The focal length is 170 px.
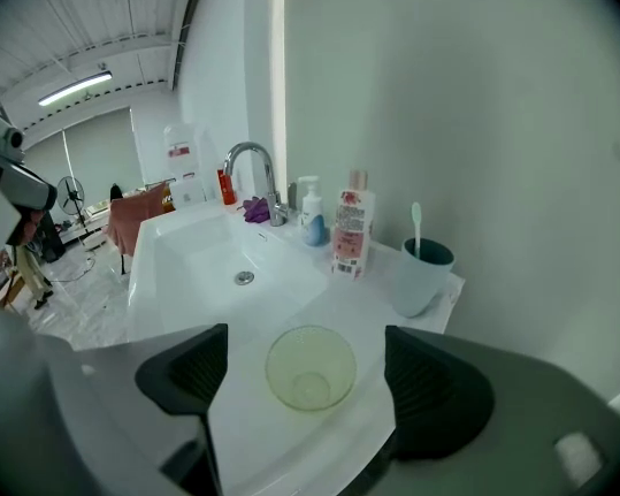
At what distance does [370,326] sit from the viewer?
0.912 ft

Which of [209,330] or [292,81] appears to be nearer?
[209,330]

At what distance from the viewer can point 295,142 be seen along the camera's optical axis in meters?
0.649

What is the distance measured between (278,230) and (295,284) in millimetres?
177

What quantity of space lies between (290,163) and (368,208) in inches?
22.43

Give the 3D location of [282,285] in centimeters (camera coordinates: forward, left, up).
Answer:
(51.5, 8.3, -11.5)

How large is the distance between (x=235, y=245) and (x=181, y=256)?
9.12 inches

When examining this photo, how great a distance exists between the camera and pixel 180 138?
1073mm

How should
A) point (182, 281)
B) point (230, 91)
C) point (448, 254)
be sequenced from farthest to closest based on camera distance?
point (230, 91)
point (182, 281)
point (448, 254)

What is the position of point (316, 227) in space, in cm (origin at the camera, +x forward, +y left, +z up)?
(41.2, -1.7, 4.9)

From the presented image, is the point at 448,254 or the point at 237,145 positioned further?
the point at 237,145

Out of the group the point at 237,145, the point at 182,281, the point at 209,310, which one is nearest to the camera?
the point at 237,145

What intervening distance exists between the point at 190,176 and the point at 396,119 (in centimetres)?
161.9

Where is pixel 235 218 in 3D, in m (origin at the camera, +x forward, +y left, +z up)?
(0.670, 0.307, 0.122)

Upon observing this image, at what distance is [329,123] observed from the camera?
1.621 ft

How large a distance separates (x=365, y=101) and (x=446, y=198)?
13.15 inches

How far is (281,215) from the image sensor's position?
547 millimetres

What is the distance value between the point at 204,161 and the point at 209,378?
1.694 m

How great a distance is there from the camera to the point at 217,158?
1.005 meters

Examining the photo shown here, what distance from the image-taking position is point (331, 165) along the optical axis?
560mm

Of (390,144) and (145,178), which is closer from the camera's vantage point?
(390,144)

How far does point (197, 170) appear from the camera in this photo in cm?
130.5

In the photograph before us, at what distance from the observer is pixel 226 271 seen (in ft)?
1.902
